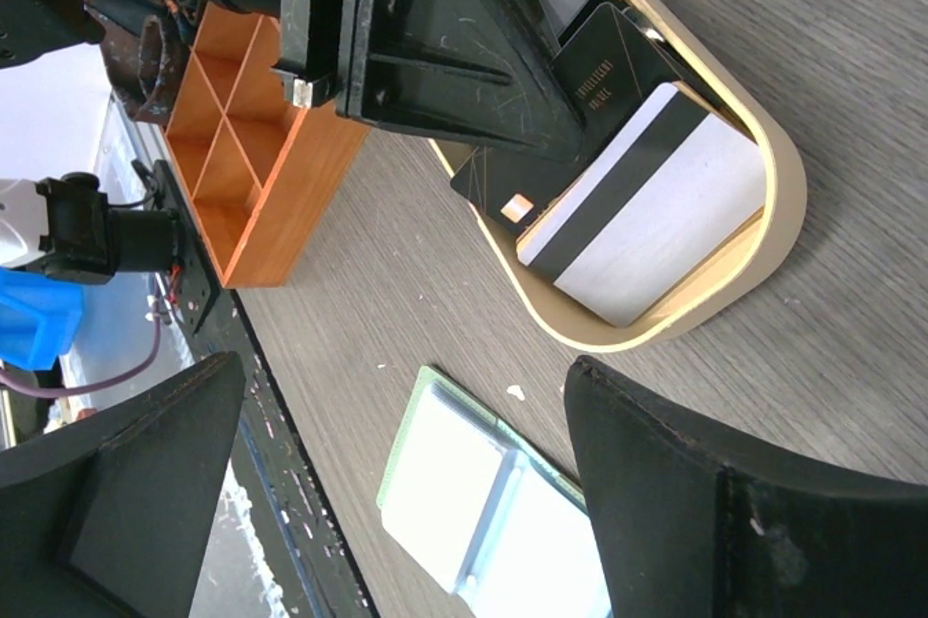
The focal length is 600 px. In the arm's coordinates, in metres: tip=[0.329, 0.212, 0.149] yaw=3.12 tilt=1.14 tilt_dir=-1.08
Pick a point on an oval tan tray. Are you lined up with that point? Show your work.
Oval tan tray: pixel (748, 256)
Where the gripper would land if lowered straight down: (648, 346)
Error right in the picture: about 0.053 m
Error up in the picture: about 0.030 m
Picture right, in the arm's axes = (cos(yaw), sin(yaw)) = (cos(3.12), sin(3.12)) = (-1.000, 0.022)
Picture up, in the arm's axes = (-sin(yaw), cos(yaw)) = (-0.022, -1.000)
Move = error right * picture right + error up * picture up = 0.053 * (-1.000, 0.022) + 0.030 * (-0.022, -1.000) = (-0.054, -0.029) m
Target = tip + move = (0.329, 0.212) + (-0.054, -0.029) = (0.275, 0.183) m
Length of the move = sqrt((-0.054)^2 + (-0.029)^2) = 0.061 m
Lined up (within 0.02 m)? 0.061 >= 0.02, so no
